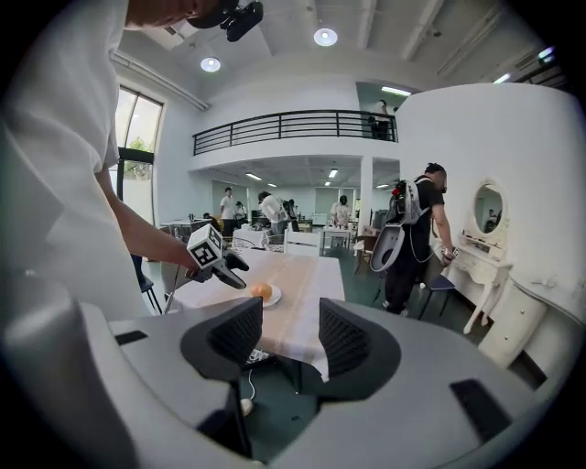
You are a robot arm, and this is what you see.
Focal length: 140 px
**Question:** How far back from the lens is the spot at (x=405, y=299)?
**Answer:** Its depth is about 109.9 cm.

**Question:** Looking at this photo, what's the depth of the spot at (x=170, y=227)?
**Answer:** Roughly 293.7 cm.

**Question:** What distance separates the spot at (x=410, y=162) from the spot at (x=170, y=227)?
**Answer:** That's roughly 598.3 cm.

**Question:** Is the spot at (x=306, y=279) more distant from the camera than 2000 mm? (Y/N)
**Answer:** N

